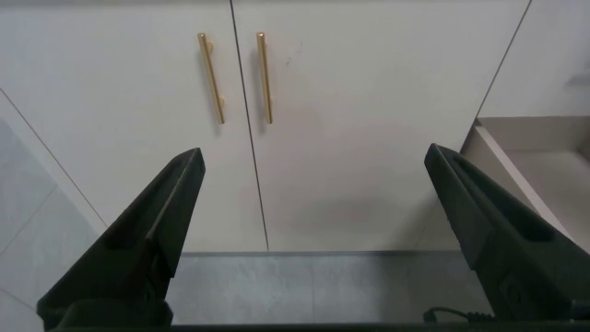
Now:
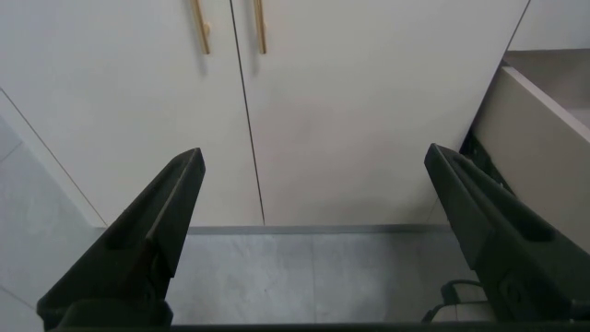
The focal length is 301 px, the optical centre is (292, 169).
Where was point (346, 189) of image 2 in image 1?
[341, 221]
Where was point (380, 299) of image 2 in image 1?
[372, 317]
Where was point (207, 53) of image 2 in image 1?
[222, 122]
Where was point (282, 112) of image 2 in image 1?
[285, 162]
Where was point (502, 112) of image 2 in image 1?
[477, 163]
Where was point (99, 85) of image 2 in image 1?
[127, 142]
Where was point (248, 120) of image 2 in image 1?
[255, 168]
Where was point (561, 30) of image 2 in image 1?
[523, 101]
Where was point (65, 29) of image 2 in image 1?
[102, 102]
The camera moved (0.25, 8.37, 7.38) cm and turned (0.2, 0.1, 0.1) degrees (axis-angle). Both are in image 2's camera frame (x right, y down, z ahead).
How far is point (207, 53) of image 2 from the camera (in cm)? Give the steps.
Same point in image 1: (222, 122)
Lens distortion: small
With the camera's turn undone = (222, 122) rotated by (-0.2, -0.1, -0.1) degrees = (221, 123)
Parallax in y = 123 − 53 = 70 px
Pixels from centre = 123 − 169 = -46 px
Depth = (focal length × move down − pixels from centre × move ahead) ÷ parallax = (301 × 8.37 − (-46) × 7.38) ÷ 70 = (2519.37 − (-339.48)) ÷ 70 = 2858.85 ÷ 70 = 40.8 cm
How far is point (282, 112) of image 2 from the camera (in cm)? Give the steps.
Same point in image 1: (285, 162)
Lens distortion: small
With the camera's turn undone = (285, 162) rotated by (-0.2, -0.1, -0.1) degrees = (284, 163)
Parallax in y = 163 − 112 = 51 px
Pixels from centre = 163 − 169 = -6 px
Depth = (focal length × move down − pixels from centre × move ahead) ÷ parallax = (301 × 8.37 − (-6) × 7.38) ÷ 51 = (2519.37 − (-44.28)) ÷ 51 = 2563.65 ÷ 51 = 50.3 cm
